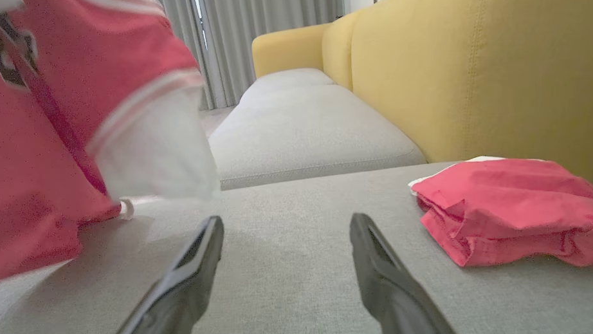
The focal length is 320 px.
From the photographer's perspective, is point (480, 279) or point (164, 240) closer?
point (480, 279)

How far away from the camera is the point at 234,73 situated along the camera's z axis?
369.8 cm

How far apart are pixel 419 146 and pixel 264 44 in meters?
2.35

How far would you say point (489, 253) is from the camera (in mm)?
251

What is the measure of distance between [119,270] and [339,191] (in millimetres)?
275

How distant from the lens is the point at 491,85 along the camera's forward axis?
56.7 cm

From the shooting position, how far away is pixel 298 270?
0.28m

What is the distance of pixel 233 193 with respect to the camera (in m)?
0.47

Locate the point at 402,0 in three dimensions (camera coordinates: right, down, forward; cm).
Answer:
(28.1, -44.1, 89.9)

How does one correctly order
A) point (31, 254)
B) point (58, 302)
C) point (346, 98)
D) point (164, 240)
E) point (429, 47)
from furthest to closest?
point (346, 98) > point (429, 47) > point (164, 240) > point (58, 302) > point (31, 254)

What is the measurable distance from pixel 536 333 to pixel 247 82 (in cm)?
373.9

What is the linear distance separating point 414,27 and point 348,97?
0.46 meters

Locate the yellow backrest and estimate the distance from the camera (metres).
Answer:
[480, 51], 0.559 metres

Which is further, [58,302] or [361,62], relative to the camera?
[361,62]

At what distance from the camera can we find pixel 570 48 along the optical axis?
1.767 ft

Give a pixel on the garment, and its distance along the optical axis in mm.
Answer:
(18, 154), 252 mm

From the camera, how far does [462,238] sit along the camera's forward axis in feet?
0.86

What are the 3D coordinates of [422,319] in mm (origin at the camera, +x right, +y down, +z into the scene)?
(27, 33, 67)

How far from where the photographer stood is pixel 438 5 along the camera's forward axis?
2.147 feet
